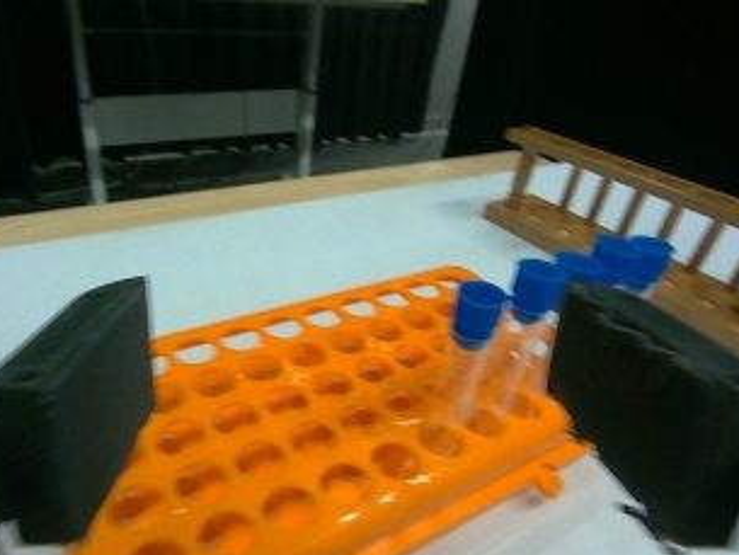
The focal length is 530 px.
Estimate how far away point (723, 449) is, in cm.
6.4
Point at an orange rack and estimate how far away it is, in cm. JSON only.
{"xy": [287, 483], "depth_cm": 18.2}
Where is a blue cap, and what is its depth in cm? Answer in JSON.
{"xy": [483, 296], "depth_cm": 18.4}
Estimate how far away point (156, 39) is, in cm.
183.0
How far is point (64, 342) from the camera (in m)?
0.07
